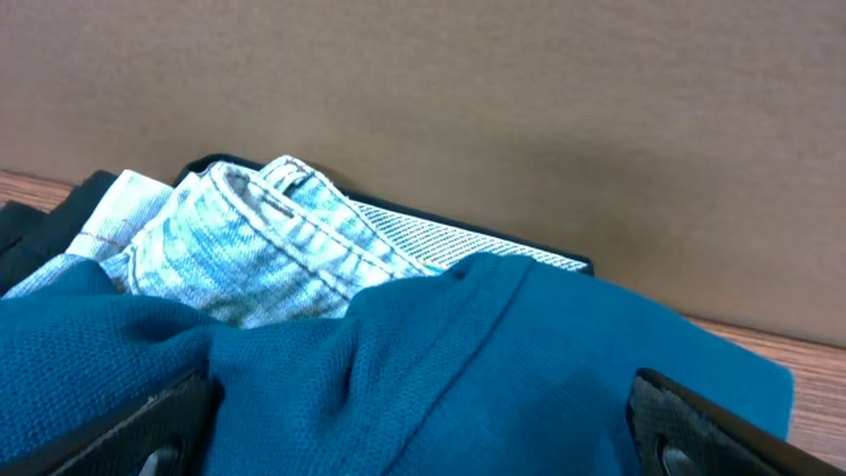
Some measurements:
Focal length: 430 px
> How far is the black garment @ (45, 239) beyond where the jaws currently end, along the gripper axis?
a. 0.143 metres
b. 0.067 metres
b
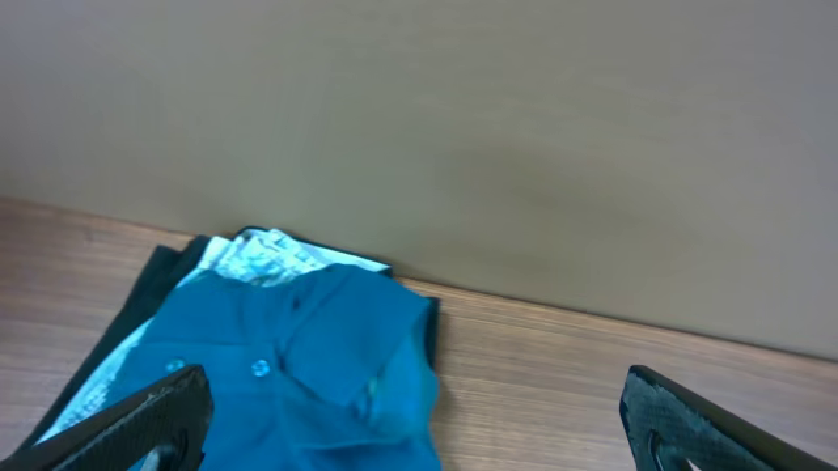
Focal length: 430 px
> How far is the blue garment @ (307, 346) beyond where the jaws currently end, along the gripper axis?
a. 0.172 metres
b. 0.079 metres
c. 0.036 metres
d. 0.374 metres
a
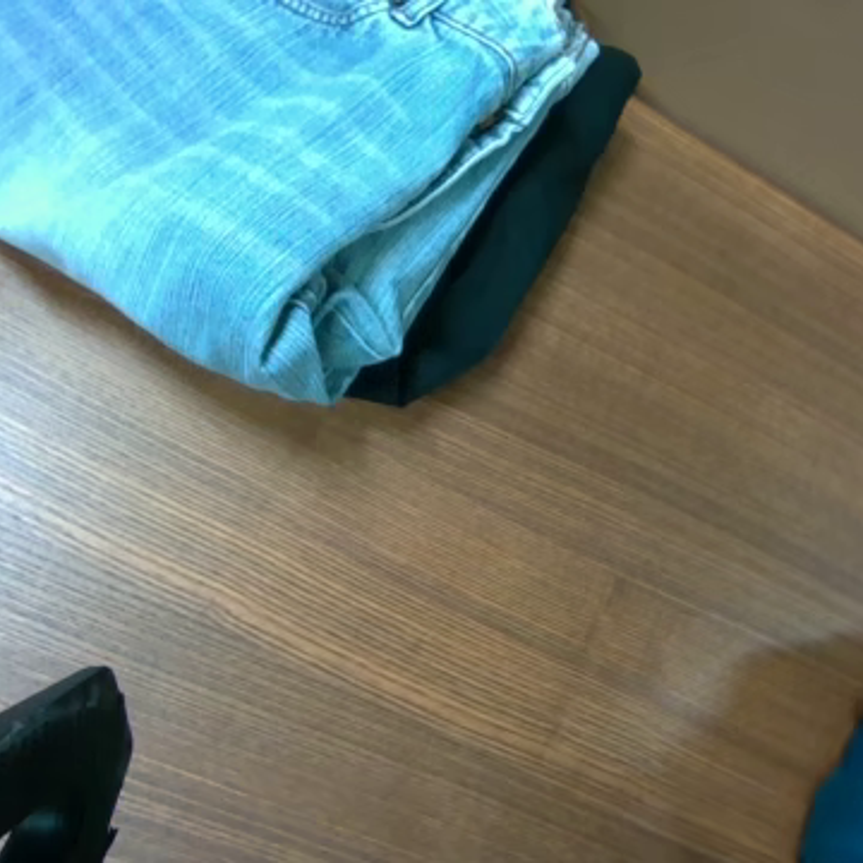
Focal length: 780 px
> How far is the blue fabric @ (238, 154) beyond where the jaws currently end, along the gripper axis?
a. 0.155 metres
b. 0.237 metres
b
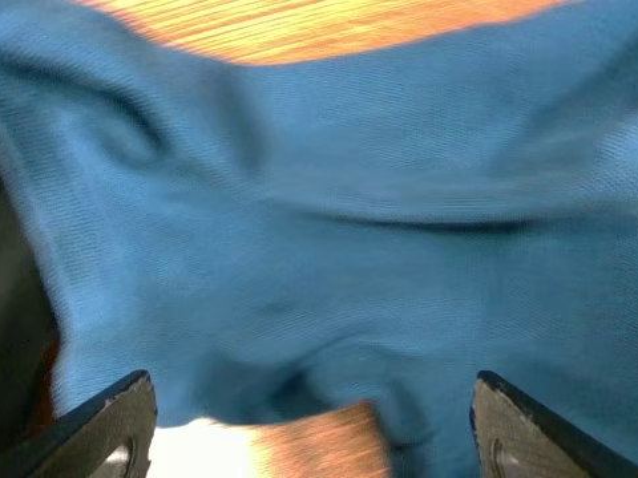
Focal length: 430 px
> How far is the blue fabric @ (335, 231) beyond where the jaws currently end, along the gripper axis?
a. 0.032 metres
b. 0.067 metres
b
